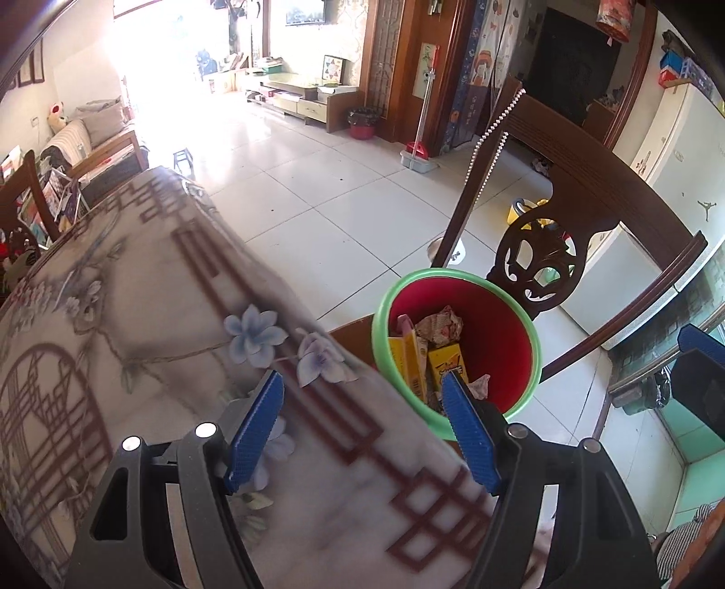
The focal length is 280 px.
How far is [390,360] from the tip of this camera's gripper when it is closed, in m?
0.180

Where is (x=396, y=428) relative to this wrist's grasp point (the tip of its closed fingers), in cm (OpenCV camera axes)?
(2.7, 6.4, 7.6)

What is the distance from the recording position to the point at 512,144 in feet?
8.499

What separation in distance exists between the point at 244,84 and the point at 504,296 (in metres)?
3.989

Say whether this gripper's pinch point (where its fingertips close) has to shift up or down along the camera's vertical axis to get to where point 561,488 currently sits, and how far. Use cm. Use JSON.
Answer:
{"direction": "down", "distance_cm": 2.1}

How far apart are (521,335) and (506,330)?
1.30 inches

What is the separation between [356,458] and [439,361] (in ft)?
0.950

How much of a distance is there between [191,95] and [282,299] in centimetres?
549.4

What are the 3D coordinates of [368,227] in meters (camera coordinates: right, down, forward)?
(0.030, -0.410, 1.432)

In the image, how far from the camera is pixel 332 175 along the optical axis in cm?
170.2

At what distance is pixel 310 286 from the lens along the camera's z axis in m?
1.190

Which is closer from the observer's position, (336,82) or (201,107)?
(336,82)

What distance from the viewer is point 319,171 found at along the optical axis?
5.633ft

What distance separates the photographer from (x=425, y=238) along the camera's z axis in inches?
56.21

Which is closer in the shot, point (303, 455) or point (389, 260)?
point (303, 455)

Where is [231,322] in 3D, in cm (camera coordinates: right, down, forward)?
(-12.5, 1.7, 24.4)

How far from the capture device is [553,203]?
1.158 feet

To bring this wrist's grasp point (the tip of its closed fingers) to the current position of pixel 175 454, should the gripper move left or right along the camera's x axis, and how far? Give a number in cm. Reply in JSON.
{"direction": "left", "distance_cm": 5.7}

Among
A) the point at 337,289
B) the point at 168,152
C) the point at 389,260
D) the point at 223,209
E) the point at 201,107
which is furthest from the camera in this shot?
the point at 201,107

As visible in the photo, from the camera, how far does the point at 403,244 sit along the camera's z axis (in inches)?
54.51

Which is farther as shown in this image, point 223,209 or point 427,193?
point 427,193

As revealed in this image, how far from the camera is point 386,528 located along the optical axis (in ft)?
0.523

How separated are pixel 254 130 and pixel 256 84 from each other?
999mm

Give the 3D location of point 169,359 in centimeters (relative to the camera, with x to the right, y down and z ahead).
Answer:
(-18.4, 5.1, 21.5)

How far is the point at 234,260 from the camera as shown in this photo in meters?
0.285

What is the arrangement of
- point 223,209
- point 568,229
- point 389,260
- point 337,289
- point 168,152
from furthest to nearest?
point 168,152, point 223,209, point 389,260, point 337,289, point 568,229

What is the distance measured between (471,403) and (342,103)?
258.1cm
